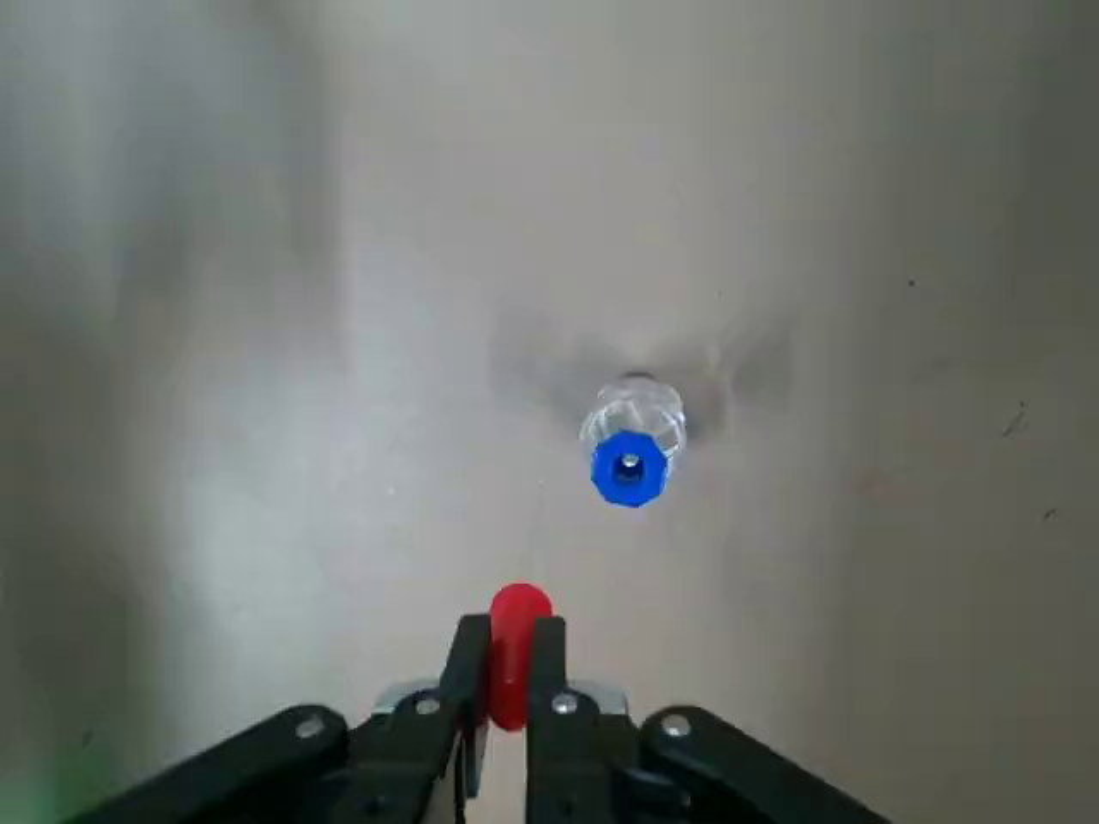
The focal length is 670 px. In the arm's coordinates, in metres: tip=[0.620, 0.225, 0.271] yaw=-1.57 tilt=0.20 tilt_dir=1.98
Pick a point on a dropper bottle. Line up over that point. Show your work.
Dropper bottle: pixel (631, 442)
Spot straight below the gripper: (595, 468)
Offset right in the image: about 0.015 m
Offset up in the image: about 0.013 m
Image right, in the arm's axes = (cos(yaw), sin(yaw)) = (cos(-1.57), sin(-1.57)) = (0.001, -1.000)
Image up, in the arm's axes = (-sin(yaw), cos(yaw)) = (1.000, 0.001)
Move = offset right * image right + offset up * image up = 0.015 * (0.001, -1.000) + 0.013 * (1.000, 0.001) = (0.013, -0.015) m
New position = tip + move = (0.620, 0.225) + (0.013, -0.015) = (0.633, 0.210) m
Length of the move = sqrt(0.013^2 + (-0.015)^2) = 0.01985 m
Lined up before moving (within 0.02 m)? 0.01985 < 0.02, so yes
